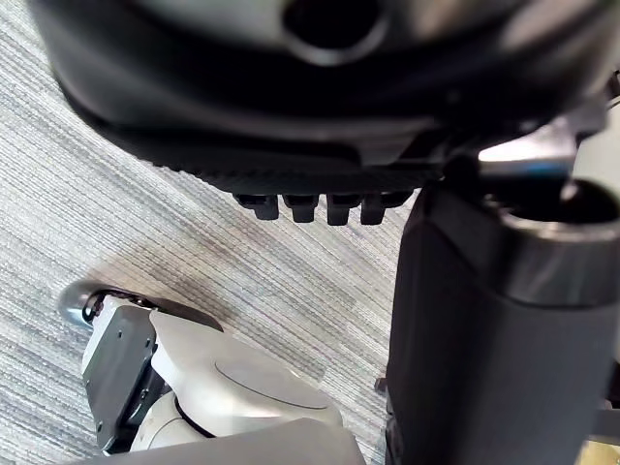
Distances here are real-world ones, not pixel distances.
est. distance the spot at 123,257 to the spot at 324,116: 44.5cm.
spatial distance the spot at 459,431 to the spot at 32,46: 62.0cm.
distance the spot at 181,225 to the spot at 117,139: 41.4cm.
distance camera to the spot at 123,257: 39.4cm.
